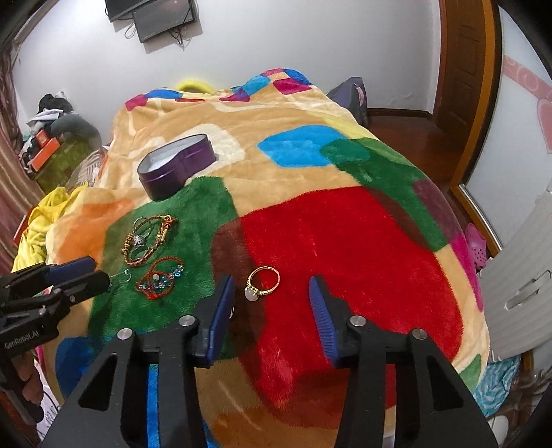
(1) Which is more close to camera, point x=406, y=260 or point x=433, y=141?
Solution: point x=406, y=260
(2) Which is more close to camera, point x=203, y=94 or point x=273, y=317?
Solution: point x=273, y=317
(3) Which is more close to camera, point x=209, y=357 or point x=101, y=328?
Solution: point x=209, y=357
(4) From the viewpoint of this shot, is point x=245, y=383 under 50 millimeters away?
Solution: no
